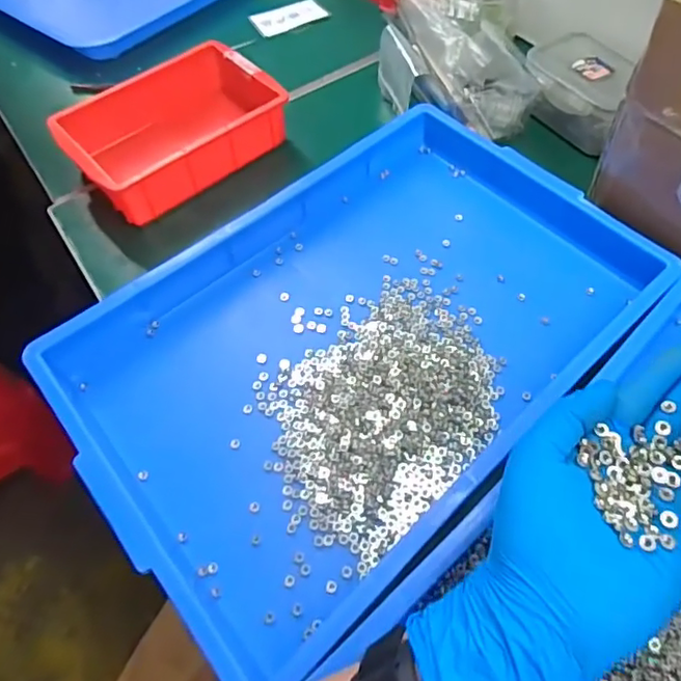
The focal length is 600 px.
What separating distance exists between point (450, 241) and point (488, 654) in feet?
1.15

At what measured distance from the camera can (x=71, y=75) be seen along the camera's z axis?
696 millimetres

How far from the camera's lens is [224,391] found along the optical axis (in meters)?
0.47

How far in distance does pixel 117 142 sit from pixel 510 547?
0.54 meters

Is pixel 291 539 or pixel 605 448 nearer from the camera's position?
pixel 605 448

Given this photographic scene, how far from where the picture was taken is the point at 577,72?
0.56 metres

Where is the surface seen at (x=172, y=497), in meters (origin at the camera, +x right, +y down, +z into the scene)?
(-0.113, 0.104, 0.438)

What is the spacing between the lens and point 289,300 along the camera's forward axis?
20.13 inches

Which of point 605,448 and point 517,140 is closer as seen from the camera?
point 605,448

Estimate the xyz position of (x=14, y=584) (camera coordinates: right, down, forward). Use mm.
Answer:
(-593, 434, 1211)

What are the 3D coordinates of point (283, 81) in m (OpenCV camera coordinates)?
(-0.065, -0.300, 0.657)

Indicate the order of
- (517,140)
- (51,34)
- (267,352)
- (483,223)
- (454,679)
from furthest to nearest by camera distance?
(51,34) > (517,140) > (483,223) > (267,352) > (454,679)

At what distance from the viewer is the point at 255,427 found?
0.46 metres

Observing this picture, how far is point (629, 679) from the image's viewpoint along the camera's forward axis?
36.0 cm

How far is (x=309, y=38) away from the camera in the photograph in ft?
2.35

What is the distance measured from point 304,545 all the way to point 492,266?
27.0cm

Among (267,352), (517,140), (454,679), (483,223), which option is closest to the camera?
(454,679)

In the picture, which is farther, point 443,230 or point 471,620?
point 443,230

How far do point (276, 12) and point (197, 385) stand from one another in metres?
0.54

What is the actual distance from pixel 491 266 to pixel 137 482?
324mm

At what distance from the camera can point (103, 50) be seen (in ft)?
2.35

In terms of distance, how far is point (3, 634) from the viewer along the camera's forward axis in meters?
1.18

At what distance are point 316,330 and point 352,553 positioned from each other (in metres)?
0.17
